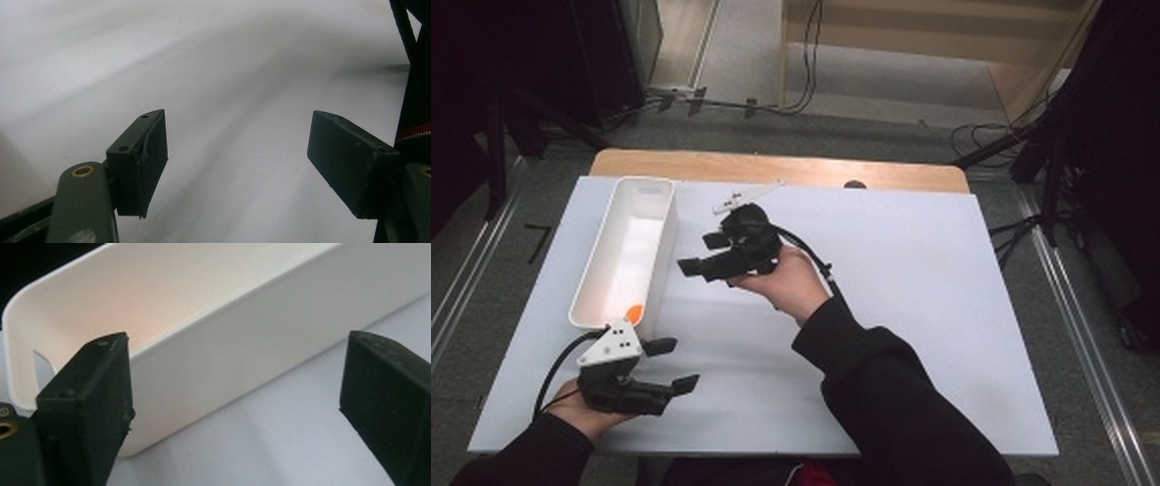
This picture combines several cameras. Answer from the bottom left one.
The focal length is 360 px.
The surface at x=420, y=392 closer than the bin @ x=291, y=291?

Yes

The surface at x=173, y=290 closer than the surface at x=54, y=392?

No

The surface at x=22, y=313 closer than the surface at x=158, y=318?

Yes

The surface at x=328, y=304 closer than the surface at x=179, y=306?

Yes

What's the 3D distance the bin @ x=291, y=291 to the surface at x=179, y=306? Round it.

0.12m

